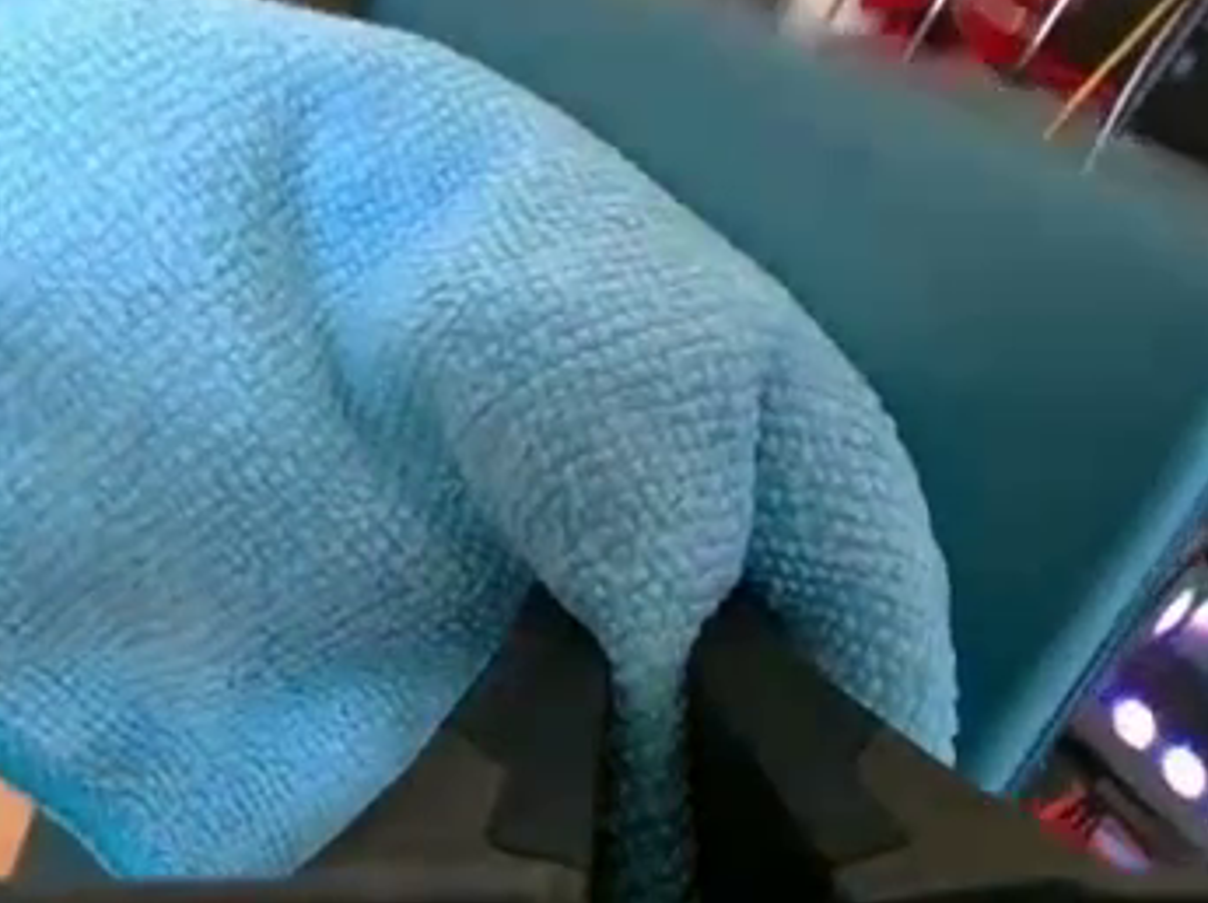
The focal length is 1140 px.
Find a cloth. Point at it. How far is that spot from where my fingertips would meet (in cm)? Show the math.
Where the fingertips would meet: pixel (647, 633), depth ≈ 10.9 cm
Cloth: pixel (152, 407), depth ≈ 10.9 cm
Ahead = object depth - fingertip depth = 10.9 - 10.9 = 0.0 cm
Right of the fingertips ≈ -4.7 cm
Down from the fingertips ≈ -2.2 cm
Straight-line distance = sqrt(ahead^2 + right^2 + down^2) = sqrt(0.0^2 + (-4.7)^2 + (-2.2)^2) = 5.2 cm
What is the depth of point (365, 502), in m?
0.111
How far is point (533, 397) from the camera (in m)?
0.096
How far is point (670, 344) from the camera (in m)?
0.097
